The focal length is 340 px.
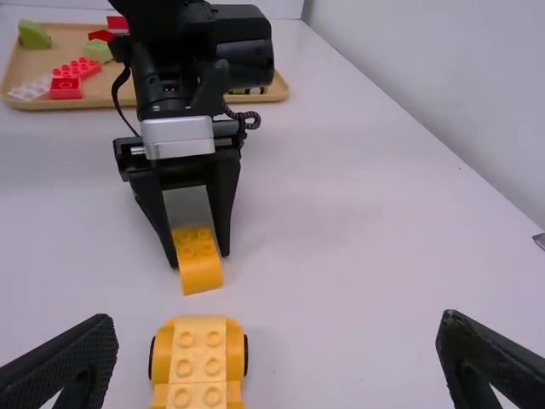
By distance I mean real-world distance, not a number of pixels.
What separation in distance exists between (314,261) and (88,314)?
0.19m

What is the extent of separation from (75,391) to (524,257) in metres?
0.42

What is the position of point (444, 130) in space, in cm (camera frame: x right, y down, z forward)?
(27.3, -12.4, 52.9)

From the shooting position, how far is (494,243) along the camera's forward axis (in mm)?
364

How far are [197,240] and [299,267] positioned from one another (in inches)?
3.66

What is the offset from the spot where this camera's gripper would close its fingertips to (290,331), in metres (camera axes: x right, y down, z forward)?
(0.012, 0.060, 0.161)

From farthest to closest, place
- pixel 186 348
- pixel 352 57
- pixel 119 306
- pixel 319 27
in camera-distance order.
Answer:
pixel 319 27, pixel 352 57, pixel 119 306, pixel 186 348

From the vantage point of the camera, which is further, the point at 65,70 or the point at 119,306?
the point at 65,70

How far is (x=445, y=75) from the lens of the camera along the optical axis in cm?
51.5

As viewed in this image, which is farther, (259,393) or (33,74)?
(33,74)

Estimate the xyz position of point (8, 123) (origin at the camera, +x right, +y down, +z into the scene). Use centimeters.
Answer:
(-30.0, -9.6, 37.5)

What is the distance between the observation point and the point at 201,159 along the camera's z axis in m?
0.26

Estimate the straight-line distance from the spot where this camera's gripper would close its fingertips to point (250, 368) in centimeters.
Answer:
15.8

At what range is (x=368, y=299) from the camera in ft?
0.94

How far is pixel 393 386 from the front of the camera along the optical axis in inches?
9.38

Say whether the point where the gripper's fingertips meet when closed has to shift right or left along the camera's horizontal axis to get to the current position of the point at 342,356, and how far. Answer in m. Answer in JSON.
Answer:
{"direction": "right", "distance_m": 0.051}

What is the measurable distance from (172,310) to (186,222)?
0.09 meters

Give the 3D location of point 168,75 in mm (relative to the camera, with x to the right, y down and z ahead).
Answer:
(-75, -95, 238)

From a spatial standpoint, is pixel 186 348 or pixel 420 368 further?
pixel 420 368

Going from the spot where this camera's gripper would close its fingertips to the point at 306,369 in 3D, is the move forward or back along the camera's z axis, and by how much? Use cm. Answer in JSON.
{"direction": "forward", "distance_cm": 14.3}

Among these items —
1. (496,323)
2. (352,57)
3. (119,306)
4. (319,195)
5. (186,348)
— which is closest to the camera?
(186,348)

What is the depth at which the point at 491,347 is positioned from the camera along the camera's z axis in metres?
0.07

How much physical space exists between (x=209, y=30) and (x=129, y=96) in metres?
0.25

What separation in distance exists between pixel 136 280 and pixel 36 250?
0.09 meters

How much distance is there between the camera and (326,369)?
0.24 m

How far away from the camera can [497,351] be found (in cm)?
6.9

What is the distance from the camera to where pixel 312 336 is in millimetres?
256
